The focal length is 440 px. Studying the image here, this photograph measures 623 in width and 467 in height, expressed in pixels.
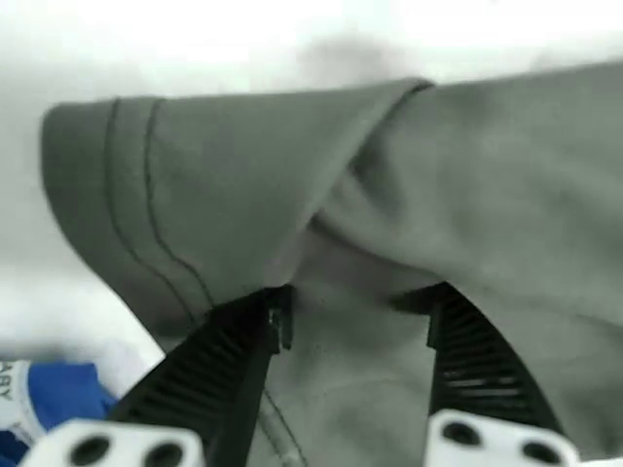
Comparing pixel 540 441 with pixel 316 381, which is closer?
pixel 540 441

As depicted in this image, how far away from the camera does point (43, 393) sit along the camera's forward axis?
0.124 metres

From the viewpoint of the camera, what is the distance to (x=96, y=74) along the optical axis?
8.8 cm

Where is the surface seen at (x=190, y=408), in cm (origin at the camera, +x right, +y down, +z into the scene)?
(-2.3, 3.4, 8.4)

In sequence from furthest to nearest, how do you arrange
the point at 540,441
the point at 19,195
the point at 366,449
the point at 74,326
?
the point at 366,449 > the point at 74,326 > the point at 19,195 > the point at 540,441

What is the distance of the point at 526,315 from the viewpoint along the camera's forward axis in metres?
0.137

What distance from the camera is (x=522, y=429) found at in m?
0.074

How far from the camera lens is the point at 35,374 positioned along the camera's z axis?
12.4cm

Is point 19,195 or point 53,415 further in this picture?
point 53,415

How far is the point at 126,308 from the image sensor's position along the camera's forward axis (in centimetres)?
12.1

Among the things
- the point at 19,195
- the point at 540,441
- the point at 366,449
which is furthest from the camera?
the point at 366,449

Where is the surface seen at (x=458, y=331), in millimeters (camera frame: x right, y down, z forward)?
(35, 23, 104)

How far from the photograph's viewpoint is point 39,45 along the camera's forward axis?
0.083 meters

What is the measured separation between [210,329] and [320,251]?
36mm

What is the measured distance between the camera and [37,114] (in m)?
0.088

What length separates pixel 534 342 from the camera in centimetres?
14.2

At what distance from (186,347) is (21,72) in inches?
2.54

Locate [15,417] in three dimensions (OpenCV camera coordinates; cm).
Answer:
(-8.0, 5.0, 11.8)

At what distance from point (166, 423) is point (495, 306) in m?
0.100

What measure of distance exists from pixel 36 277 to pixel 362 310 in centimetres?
8.7

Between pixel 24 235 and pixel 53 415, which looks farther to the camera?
pixel 53 415

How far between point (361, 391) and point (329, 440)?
0.069 feet
